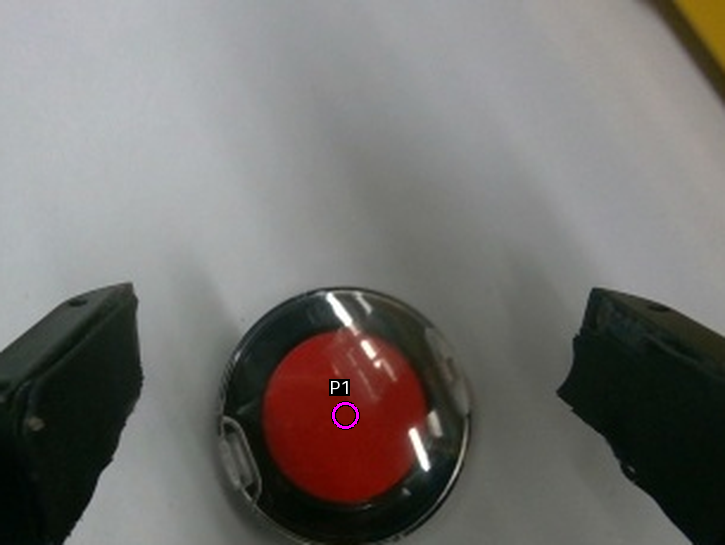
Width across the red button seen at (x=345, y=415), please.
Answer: 1.4 in
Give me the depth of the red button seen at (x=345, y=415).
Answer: 5.0 in
